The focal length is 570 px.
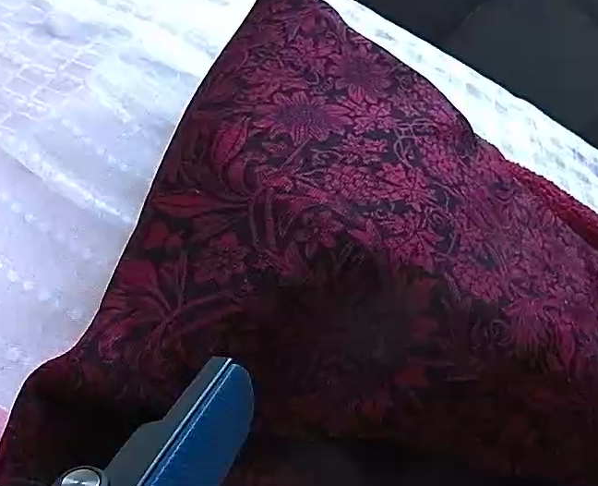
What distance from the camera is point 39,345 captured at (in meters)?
0.142

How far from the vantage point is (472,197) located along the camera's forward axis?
0.183 meters

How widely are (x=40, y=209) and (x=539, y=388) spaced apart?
15.9 cm

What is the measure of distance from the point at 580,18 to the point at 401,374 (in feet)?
3.578

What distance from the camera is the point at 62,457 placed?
113mm

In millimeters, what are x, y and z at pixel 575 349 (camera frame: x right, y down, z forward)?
(81, 33, 154)

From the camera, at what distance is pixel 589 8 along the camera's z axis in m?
1.013

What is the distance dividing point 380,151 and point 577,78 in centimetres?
103.7

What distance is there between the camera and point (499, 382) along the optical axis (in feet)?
0.462

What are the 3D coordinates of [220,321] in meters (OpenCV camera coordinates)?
(-0.019, 0.018, 0.130)

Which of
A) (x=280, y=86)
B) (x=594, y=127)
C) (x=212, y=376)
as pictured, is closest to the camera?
(x=212, y=376)

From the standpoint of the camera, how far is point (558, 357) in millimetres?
149

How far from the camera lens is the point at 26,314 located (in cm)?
14.5

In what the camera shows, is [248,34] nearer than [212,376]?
No

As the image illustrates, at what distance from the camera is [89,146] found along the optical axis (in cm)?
19.4

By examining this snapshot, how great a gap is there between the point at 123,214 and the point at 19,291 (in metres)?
0.047

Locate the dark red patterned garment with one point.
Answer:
(378,241)
